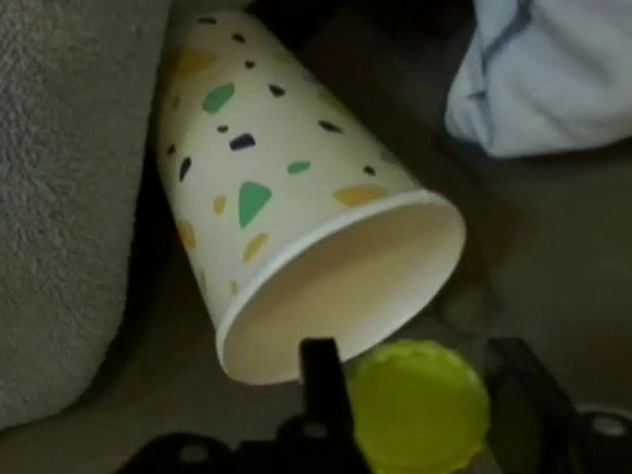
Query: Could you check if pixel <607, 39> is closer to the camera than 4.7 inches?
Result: no
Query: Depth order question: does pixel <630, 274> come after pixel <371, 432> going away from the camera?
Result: yes
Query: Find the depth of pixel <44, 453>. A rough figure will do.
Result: 13 inches
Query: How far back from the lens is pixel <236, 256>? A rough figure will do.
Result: 9 inches
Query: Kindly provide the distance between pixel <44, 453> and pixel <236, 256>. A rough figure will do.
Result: 6 inches
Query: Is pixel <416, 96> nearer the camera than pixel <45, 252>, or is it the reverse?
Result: pixel <45, 252>
